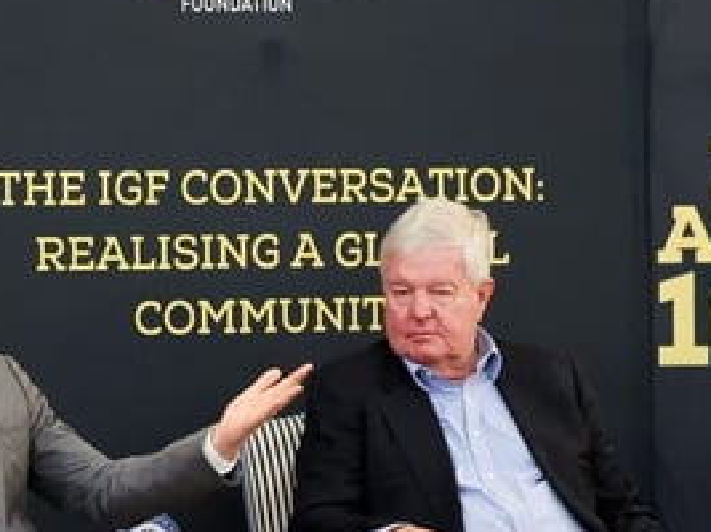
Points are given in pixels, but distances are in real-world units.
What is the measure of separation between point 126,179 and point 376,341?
0.68 meters

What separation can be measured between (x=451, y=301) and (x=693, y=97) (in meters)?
1.44

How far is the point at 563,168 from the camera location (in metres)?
14.0

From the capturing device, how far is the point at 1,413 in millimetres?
12181

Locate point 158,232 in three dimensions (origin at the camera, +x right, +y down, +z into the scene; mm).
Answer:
(-441, -75, 13818)

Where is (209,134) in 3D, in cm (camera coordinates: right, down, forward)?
(-33, -30, 1383)

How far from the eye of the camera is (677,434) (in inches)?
555

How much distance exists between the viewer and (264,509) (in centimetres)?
1311

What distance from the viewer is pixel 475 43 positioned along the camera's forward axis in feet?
45.8

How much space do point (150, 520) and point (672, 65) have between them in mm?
1731

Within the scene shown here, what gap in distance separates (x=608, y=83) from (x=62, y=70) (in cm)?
129

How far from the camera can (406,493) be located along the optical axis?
12.7 meters

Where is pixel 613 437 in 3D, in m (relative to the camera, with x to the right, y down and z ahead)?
(0.59, 0.39, 14.15)

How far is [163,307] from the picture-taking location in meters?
13.9

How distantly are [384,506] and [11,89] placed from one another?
1485 millimetres

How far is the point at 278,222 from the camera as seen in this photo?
45.7 ft

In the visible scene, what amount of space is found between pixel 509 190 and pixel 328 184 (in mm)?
419

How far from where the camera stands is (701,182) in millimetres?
14053
